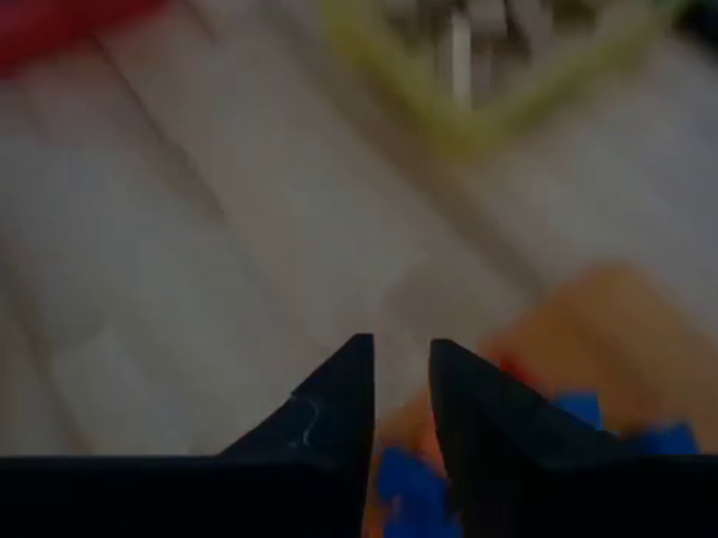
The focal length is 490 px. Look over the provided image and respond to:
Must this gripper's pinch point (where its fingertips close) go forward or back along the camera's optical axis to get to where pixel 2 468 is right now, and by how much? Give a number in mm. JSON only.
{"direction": "back", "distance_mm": 74}

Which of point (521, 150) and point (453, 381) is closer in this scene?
point (453, 381)

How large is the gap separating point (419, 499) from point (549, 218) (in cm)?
19.6

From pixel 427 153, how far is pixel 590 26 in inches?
6.73

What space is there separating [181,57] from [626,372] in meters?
0.38

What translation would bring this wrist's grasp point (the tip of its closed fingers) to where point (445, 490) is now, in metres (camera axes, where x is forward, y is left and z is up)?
(0.123, -0.030, -0.087)

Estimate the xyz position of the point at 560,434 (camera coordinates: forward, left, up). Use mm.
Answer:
(64, -26, -22)

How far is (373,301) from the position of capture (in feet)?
0.98

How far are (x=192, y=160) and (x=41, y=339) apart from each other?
0.483 feet

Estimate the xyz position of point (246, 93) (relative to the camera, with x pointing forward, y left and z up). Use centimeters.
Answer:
(36.1, 8.4, 13.0)

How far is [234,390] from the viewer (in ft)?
0.91

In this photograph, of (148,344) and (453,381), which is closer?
(453,381)

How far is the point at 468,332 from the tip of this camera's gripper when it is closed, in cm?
19.0

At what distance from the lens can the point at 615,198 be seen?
1.073 feet

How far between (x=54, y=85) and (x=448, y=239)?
31.3 centimetres

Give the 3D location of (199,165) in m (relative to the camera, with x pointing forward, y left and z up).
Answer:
(0.336, 0.110, 0.072)

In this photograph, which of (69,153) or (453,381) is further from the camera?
(69,153)

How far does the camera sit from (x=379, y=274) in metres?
0.30

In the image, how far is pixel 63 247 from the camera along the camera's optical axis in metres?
0.31

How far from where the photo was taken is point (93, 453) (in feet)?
0.86

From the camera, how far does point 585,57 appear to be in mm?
328

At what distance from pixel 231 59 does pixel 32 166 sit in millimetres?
162

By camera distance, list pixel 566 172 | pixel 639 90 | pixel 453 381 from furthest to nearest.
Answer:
pixel 639 90 > pixel 566 172 > pixel 453 381

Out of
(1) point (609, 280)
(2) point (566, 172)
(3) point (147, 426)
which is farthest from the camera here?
(2) point (566, 172)

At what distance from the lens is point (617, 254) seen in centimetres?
31.0

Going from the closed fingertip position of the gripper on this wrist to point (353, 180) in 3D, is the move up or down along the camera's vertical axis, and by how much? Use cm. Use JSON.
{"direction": "up", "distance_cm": 7.9}

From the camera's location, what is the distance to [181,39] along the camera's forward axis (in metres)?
0.38
